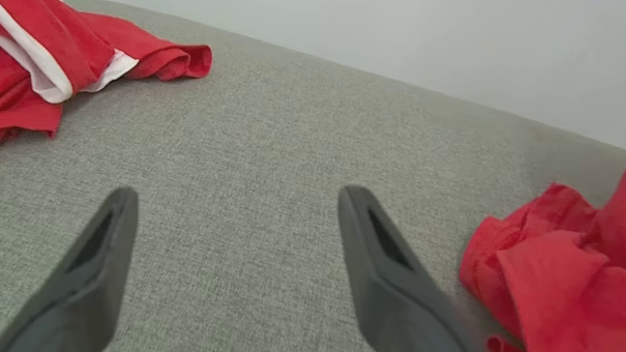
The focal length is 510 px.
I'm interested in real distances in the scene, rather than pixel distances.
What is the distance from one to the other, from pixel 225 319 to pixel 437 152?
19.0 cm

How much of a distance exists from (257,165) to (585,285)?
149mm

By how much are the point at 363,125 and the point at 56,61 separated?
0.19 m

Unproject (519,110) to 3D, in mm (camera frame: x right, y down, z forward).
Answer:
(235, -76, 627)

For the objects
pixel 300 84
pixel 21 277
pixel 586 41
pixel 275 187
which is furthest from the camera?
pixel 586 41

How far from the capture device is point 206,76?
0.34 metres

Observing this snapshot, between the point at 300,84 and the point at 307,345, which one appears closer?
the point at 307,345

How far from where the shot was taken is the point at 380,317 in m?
0.09

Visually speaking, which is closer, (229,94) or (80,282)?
(80,282)

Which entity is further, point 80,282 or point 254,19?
point 254,19

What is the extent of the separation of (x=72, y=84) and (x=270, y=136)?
0.11 meters

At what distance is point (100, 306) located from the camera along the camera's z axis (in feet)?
0.26

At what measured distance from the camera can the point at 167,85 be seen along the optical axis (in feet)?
1.02

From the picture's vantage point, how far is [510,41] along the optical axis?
1.929ft

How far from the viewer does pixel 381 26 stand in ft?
1.92

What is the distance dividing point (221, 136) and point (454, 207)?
13.0 centimetres

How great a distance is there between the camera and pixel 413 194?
0.28 meters

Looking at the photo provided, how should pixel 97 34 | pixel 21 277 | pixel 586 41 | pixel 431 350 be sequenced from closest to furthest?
1. pixel 431 350
2. pixel 21 277
3. pixel 97 34
4. pixel 586 41

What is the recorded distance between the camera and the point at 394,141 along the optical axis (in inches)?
12.93

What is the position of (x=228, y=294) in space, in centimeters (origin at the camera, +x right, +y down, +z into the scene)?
(-3.4, 4.7, 20.1)

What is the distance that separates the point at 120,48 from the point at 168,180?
0.365 ft

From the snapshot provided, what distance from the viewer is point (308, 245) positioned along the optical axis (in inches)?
9.11

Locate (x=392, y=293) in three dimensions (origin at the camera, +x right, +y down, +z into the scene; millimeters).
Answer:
(12, 18, 82)
